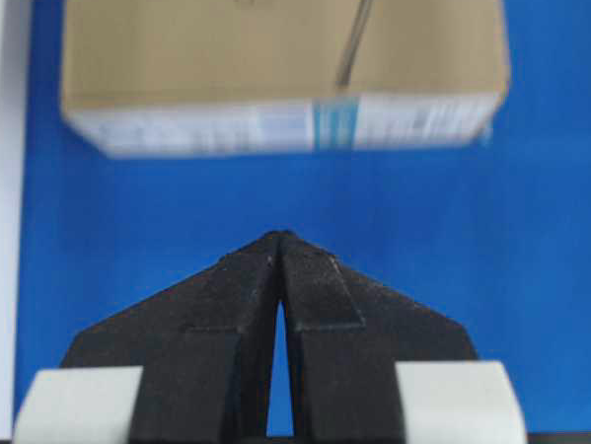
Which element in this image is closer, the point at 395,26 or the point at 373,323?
the point at 373,323

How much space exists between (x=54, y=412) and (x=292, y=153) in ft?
0.897

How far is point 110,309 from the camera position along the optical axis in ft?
1.083

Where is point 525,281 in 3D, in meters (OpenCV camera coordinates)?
(0.120, 0.031, 0.327)

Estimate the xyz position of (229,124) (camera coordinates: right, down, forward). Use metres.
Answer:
(-0.032, -0.048, 0.306)

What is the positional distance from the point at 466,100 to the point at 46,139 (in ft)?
0.740

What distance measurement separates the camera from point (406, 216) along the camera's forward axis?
33.4 cm

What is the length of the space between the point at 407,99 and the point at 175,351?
21.9 cm

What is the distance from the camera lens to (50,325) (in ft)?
1.084

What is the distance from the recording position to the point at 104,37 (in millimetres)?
289

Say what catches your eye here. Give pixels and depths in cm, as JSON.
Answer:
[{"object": "box", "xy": [283, 44], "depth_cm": 28.6}]

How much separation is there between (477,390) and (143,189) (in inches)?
11.26

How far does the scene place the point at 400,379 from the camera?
87 mm

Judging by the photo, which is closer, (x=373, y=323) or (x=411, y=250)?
(x=373, y=323)

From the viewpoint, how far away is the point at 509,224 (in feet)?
1.090

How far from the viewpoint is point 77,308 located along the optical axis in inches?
13.04

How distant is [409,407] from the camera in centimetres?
8.0
